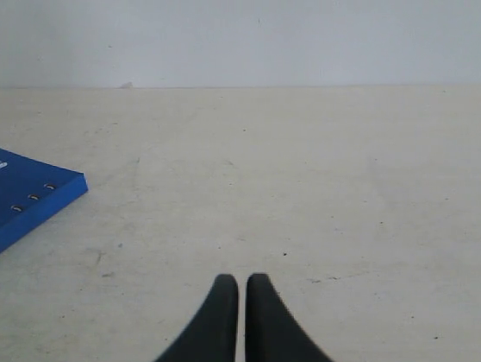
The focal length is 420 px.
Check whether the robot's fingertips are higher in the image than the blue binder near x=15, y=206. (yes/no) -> No.
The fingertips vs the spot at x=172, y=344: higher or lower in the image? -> Higher.
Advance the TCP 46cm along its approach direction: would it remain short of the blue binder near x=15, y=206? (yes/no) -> No.
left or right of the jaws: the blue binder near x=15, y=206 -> Left.
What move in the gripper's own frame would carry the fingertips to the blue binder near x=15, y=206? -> Left by 20.8cm, down by 7.7cm, forward by 25.9cm.
